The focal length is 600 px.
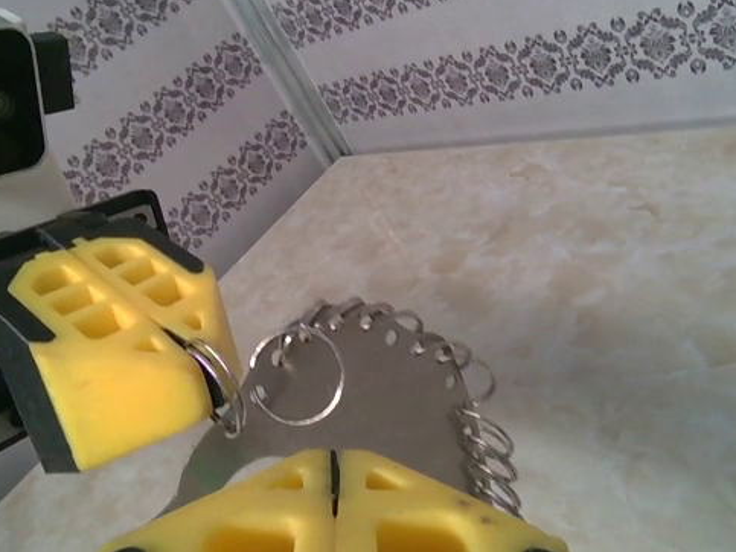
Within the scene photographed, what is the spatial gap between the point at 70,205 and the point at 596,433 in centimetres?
32.7

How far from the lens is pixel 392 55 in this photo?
2.535 feet

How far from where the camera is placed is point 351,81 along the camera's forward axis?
2.806ft

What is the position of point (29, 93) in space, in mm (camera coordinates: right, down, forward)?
(-96, -52, 162)

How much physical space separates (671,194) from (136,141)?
624 mm

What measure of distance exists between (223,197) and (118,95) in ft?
0.656

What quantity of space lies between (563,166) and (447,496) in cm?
59.0

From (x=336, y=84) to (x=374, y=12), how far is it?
0.508 feet

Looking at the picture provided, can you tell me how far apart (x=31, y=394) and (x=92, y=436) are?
0.071 ft

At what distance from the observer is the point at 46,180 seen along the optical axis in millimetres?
188

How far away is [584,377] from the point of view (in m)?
0.418

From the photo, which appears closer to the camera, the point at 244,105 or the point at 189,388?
the point at 189,388

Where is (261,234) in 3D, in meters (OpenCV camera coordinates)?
(-0.163, -0.064, 0.908)

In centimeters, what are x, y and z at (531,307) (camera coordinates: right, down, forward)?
(13.1, 2.5, 49.2)

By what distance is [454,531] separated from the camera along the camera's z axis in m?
0.071

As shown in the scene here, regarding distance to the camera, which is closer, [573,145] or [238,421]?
[238,421]

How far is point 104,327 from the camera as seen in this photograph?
0.143 meters

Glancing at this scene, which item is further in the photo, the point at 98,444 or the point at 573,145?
the point at 573,145

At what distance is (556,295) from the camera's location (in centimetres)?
48.9

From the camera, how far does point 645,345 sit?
414 mm

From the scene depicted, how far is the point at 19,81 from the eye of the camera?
0.518ft

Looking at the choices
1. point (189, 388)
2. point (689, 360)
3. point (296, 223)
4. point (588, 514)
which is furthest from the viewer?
point (296, 223)

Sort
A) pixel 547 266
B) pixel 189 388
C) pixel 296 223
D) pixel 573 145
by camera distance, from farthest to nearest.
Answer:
1. pixel 296 223
2. pixel 573 145
3. pixel 547 266
4. pixel 189 388
